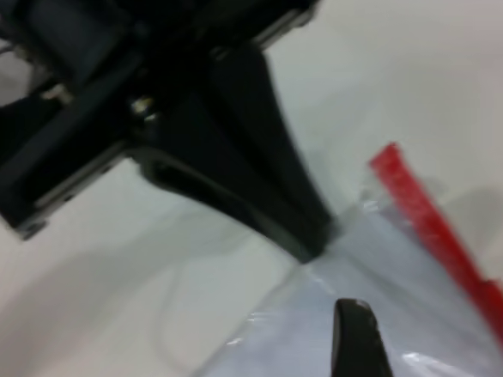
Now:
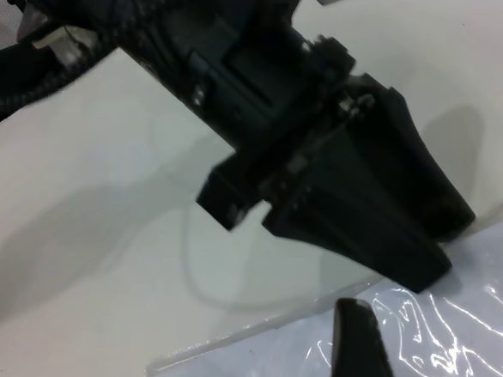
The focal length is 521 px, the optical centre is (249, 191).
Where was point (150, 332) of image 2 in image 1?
[175, 370]
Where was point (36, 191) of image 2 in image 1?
[52, 239]
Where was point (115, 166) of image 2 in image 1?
[127, 206]
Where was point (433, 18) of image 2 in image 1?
[426, 34]
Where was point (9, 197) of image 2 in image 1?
[27, 247]
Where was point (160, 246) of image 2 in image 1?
[178, 282]
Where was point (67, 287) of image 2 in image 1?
[89, 331]
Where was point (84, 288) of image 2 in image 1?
[106, 331]
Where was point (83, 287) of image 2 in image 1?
[105, 330]
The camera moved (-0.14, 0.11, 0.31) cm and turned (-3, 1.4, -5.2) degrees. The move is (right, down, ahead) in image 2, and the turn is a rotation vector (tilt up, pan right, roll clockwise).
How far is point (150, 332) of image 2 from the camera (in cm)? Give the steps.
Same point in image 1: (175, 370)
Lens distortion: small
With the camera's turn undone = (175, 370) rotated by (3, -1.4, 5.2) degrees = (149, 333)
Shift in x = 149 - 150 = -1 px, too small to triangulate
Estimated depth ~ 33.6 cm
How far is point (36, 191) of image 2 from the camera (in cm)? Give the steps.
Same point in image 1: (52, 239)
Lens distortion: small
With the camera's turn undone = (52, 239) rotated by (3, -1.4, 5.2) degrees = (36, 193)
Shift in y = 193 - 191 = 2 px, too small to triangulate
Estimated depth ~ 53.4 cm
